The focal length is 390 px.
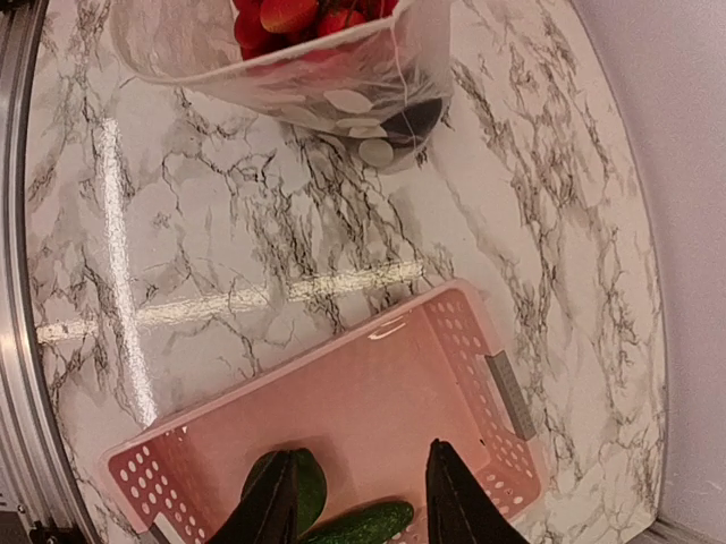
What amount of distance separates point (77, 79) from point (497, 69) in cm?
44.9

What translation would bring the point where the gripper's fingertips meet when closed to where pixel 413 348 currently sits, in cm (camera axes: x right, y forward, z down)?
(5.1, 24.0, 1.8)

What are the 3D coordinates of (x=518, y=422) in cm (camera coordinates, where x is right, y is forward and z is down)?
(12.5, 26.2, 11.6)

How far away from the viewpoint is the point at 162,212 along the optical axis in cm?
30.5

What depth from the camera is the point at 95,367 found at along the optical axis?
0.927ft

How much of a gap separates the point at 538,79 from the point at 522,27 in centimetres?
8.0

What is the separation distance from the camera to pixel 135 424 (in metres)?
0.286

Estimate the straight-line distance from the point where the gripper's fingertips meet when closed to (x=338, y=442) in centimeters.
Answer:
24.3

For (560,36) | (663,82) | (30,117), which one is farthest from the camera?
(560,36)

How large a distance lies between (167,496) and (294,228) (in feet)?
0.822

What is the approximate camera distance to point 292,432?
1.014ft

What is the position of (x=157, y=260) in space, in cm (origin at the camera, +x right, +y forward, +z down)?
(-16.5, 30.1, -0.7)

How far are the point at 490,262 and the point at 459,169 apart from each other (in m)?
0.094

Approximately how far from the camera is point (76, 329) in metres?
0.281

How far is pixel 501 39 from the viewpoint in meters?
0.388

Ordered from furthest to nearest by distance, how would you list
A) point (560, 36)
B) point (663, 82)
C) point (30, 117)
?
point (560, 36) → point (663, 82) → point (30, 117)

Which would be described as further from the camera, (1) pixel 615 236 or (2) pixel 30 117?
(1) pixel 615 236

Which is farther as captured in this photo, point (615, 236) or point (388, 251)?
point (615, 236)

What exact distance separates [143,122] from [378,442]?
35.8 centimetres

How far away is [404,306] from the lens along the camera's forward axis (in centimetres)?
25.1

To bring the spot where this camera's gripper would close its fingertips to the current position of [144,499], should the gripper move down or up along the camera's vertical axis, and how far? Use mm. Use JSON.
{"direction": "down", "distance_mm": 118}

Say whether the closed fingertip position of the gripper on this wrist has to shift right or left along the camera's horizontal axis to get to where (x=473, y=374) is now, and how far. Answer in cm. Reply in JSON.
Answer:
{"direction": "right", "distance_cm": 9.7}

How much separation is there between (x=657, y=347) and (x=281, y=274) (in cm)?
47.9

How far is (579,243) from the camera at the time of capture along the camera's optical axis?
38.3cm

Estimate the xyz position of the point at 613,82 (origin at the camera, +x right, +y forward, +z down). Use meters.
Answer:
(0.366, 0.425, -0.264)

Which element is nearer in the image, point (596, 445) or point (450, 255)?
point (450, 255)

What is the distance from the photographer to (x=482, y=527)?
5.8cm
